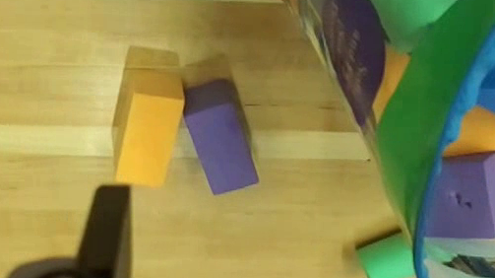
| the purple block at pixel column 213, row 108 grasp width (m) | 0.038 |
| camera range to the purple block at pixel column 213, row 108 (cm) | 51.6 |
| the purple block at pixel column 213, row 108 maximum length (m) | 0.082 |
